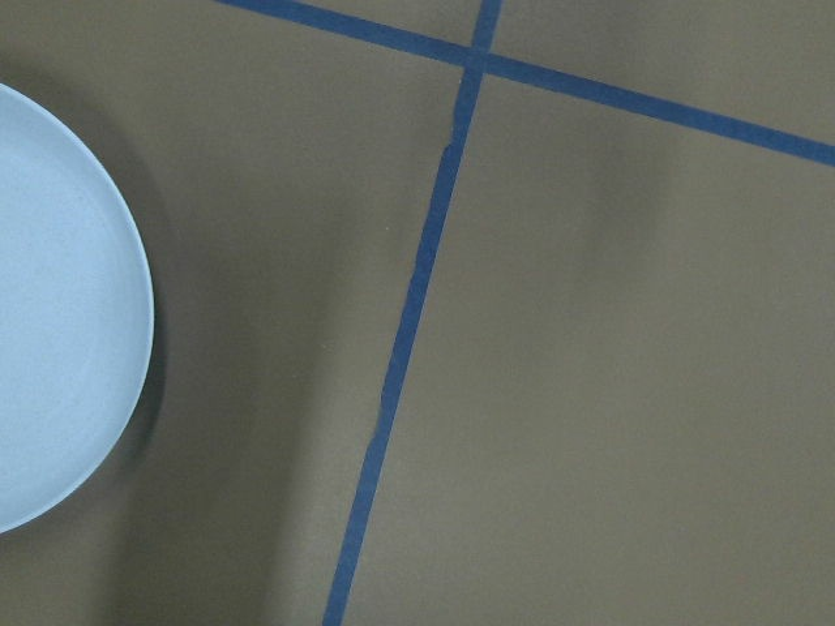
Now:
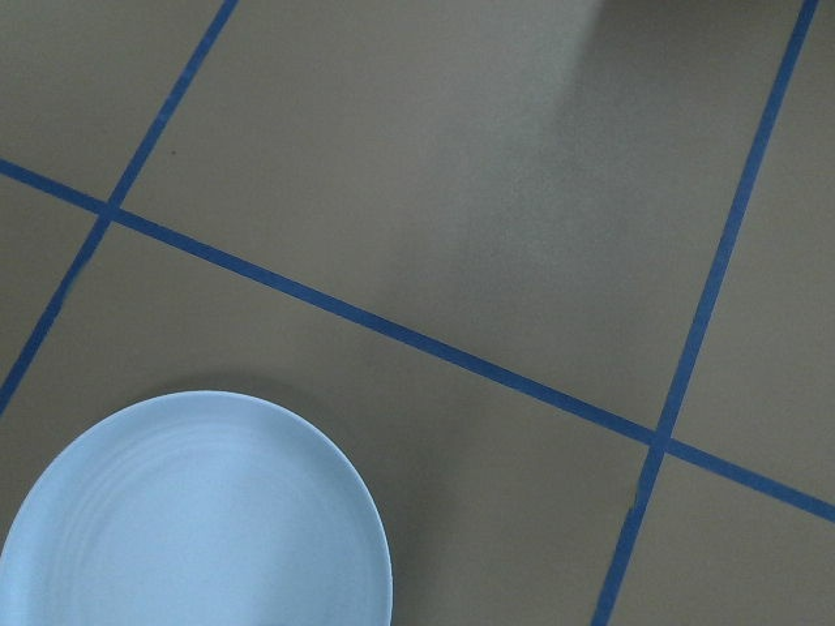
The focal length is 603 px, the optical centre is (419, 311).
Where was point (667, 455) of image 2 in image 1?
[485, 76]
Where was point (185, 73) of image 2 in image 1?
out of view
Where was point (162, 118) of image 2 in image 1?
out of view
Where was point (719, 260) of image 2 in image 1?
out of view
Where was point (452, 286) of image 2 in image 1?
out of view
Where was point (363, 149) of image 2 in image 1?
out of view
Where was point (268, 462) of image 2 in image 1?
out of view
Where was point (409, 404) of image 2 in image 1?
[157, 59]
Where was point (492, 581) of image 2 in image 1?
[293, 252]
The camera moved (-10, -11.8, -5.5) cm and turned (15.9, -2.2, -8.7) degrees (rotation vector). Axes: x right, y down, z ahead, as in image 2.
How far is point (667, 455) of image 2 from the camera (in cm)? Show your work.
In image 1: (485, 76)
Lens distortion: small
With the camera's turn undone = (485, 76) rotated by (-15.9, 2.2, 8.7) degrees = (524, 266)
Shift in y = 266 - 455 = -189 px
Pixels from centre = 266 - 311 = -45 px
Depth = (focal length * move down - pixels from centre * move ahead) / shift = (603 * (-11.8) - (-45) * (-5.5)) / (-189) = (-7115.4 - 247.5) / (-189) = -7362.9 / (-189) = 39.0 cm
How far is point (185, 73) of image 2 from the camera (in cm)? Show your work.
In image 1: out of view, so can't triangulate
Estimated depth ~ 44.3 cm
